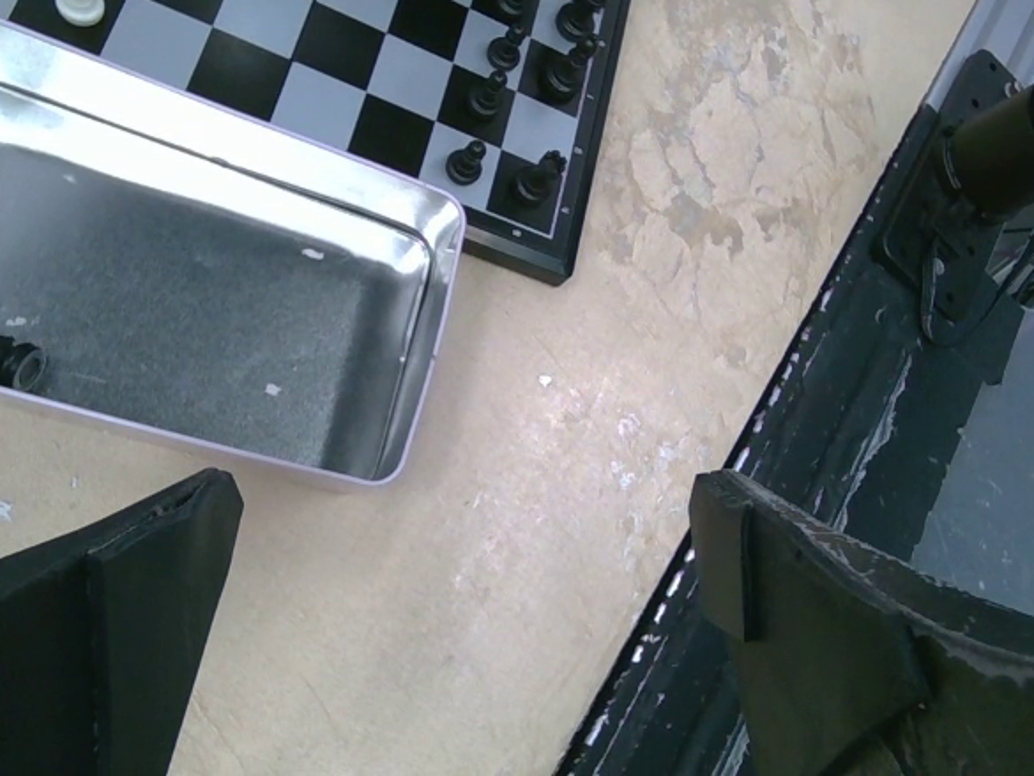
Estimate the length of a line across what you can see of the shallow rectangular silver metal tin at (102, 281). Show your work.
Real span ≈ 12.0 cm
Opposite edges: (65, 409), (160, 85)
Span in the image = √((160 - 65)² + (409 - 85)²) = 338 px
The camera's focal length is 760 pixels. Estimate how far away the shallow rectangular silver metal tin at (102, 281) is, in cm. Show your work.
Depth = focal length · real span / span in the image = 760 · 12.0 / 338 = 27.0 cm
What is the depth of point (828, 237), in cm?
42.8
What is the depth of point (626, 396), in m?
0.356
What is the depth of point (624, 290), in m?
0.368
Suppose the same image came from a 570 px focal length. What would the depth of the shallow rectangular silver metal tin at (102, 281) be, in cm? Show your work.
Depth = focal length · real span / span in the image = 570 · 12.0 / 338 = 20.2 cm
